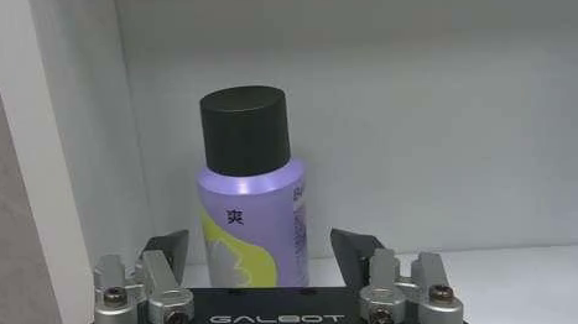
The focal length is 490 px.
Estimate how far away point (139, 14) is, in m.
0.24
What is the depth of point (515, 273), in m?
0.25
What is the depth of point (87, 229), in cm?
18.2
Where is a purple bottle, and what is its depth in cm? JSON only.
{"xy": [251, 182], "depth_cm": 18.5}
